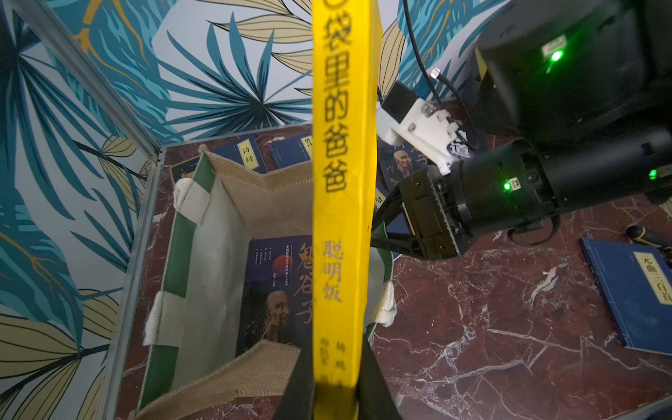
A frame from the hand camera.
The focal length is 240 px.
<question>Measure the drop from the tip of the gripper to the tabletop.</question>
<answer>336 millimetres</answer>
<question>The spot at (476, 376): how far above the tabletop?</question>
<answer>0 millimetres</answer>
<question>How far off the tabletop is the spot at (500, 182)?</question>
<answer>316 millimetres</answer>
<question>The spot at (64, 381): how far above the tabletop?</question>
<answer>19 millimetres</answer>
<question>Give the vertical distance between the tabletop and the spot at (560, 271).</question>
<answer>0 millimetres</answer>
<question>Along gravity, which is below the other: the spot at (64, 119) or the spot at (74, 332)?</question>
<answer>the spot at (74, 332)</answer>
